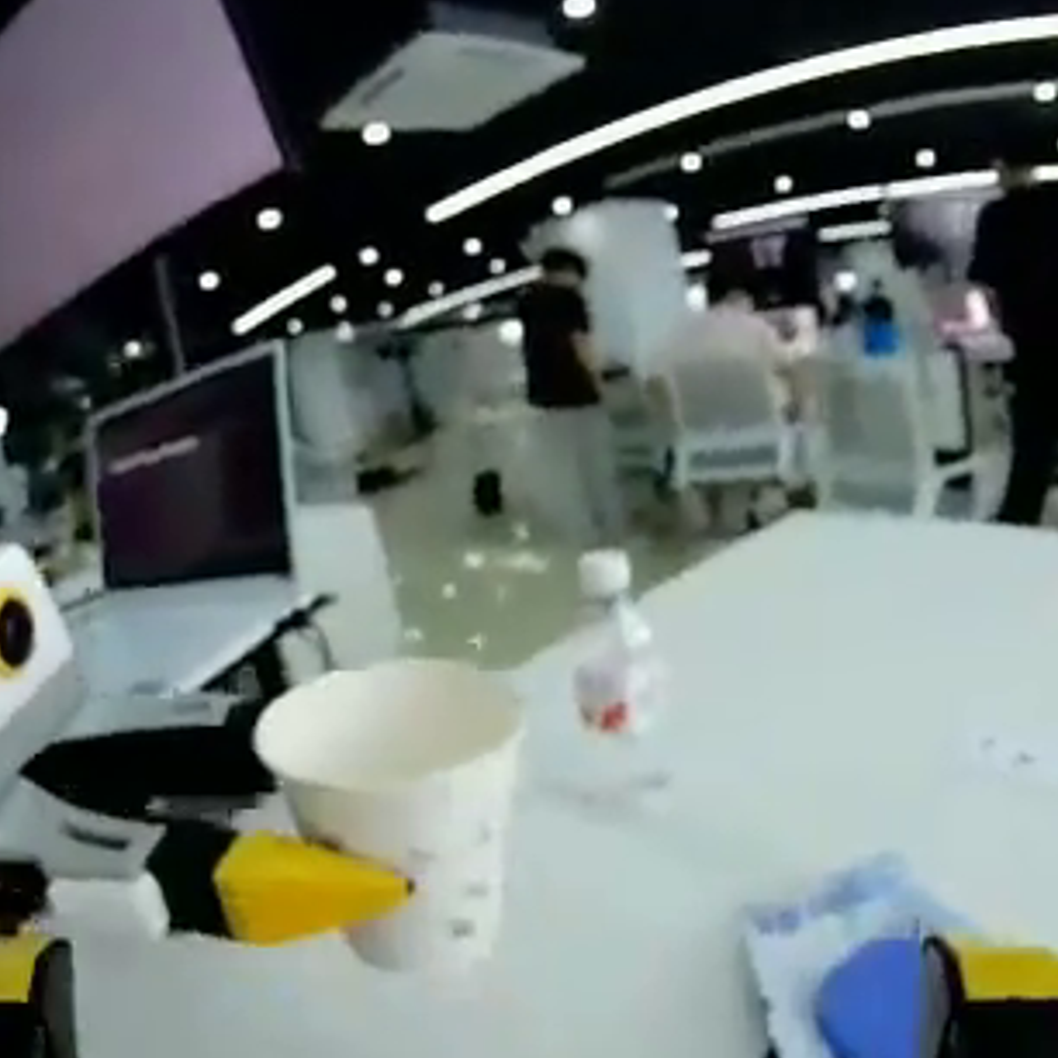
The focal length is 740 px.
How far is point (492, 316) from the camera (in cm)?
501.4
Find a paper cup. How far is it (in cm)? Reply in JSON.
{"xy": [388, 755], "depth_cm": 21.8}
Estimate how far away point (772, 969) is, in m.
0.31
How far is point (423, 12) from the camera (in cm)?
213.3
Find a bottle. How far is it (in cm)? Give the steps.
Pixel: (620, 662)
Edges: (574, 679), (661, 676)
Span in pixels = sqrt((661 - 574)^2 + (679 - 676)^2) = 87 px
Real span: about 5.6 cm
Distance = focal length * real span / span in pixels = 740 * 5.6 / 87 = 47.6 cm
